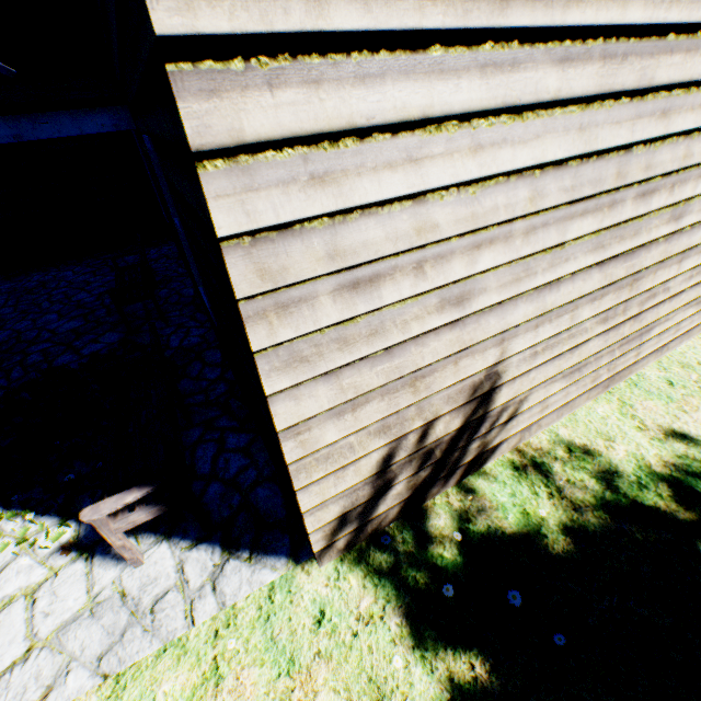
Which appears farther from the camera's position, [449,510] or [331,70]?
[449,510]

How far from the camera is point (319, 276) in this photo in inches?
53.9

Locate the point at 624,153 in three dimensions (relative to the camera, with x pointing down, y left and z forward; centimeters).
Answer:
(-108, -150, 192)

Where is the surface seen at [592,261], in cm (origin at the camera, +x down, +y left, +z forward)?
(-58, -157, 228)

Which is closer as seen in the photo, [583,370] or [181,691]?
[181,691]

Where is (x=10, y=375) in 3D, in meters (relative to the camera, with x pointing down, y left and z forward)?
(0.34, 4.69, 4.83)

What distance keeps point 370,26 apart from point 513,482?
3.03 meters

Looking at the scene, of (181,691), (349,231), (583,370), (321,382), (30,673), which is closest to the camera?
(349,231)

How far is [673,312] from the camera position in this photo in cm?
346

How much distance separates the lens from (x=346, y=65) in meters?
1.07

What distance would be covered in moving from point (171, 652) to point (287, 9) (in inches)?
125

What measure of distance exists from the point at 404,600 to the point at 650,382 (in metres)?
3.36

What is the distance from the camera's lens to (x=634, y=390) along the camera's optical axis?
359cm

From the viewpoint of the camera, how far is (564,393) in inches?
122

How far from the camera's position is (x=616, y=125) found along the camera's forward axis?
5.83ft

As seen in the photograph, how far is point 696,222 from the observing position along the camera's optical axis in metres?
2.75

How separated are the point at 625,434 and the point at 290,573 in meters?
3.10

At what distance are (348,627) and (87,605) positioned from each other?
5.95ft

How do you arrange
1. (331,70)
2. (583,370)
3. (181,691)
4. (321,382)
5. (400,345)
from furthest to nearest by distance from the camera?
(583,370), (181,691), (400,345), (321,382), (331,70)

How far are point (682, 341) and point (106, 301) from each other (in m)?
8.84

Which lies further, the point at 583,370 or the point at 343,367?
the point at 583,370

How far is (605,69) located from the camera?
1570 millimetres

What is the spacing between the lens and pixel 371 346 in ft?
5.54
